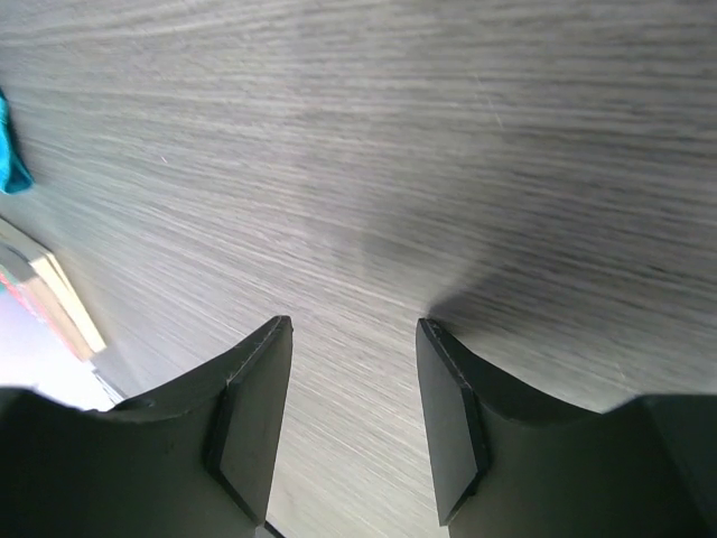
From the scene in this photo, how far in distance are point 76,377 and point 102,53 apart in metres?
0.740

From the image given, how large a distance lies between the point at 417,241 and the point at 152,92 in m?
0.134

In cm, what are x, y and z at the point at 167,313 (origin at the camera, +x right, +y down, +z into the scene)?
(-14.4, 3.3, 32.7)

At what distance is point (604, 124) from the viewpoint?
3.43 inches

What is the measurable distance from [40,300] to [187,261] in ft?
1.150

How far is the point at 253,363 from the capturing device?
3.86 inches

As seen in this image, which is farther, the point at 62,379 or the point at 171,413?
the point at 62,379

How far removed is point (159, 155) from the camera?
209 millimetres

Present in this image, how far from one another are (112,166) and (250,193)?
0.126 metres

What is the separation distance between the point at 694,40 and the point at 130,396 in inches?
29.42

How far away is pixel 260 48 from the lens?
0.439 feet

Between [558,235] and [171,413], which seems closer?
[171,413]

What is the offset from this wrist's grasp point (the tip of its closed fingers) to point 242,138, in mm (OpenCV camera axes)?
(-41, -66, 13)

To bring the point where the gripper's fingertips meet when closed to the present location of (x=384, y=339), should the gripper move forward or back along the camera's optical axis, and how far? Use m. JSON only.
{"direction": "forward", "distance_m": 0.023}

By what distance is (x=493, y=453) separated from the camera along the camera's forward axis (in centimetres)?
6.6

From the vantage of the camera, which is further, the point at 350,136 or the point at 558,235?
the point at 350,136

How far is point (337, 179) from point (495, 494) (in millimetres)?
102

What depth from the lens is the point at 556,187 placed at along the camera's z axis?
3.93 inches

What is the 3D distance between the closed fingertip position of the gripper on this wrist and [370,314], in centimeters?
2.1

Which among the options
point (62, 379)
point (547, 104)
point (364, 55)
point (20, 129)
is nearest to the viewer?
point (547, 104)

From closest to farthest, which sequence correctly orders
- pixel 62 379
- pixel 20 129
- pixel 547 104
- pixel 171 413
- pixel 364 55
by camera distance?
1. pixel 171 413
2. pixel 547 104
3. pixel 364 55
4. pixel 20 129
5. pixel 62 379

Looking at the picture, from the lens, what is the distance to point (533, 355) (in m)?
0.129

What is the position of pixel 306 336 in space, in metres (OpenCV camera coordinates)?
(-0.026, 0.033, 0.211)

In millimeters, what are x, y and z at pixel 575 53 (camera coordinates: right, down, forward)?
(42, -42, 84)

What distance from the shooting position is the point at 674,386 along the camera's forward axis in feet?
0.349

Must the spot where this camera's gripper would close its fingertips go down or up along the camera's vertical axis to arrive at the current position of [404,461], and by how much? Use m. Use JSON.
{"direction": "down", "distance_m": 0.076}

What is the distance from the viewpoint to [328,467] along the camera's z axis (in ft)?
0.937
